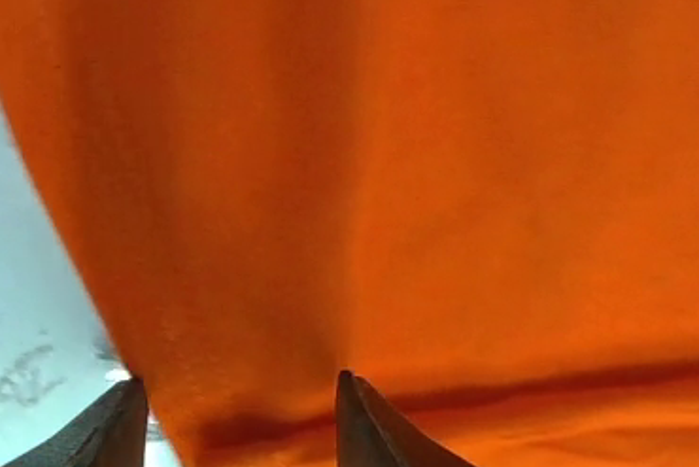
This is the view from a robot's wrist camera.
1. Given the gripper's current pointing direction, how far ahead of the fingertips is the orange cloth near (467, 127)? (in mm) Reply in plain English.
Still 24 mm.
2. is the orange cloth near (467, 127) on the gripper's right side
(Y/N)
Y
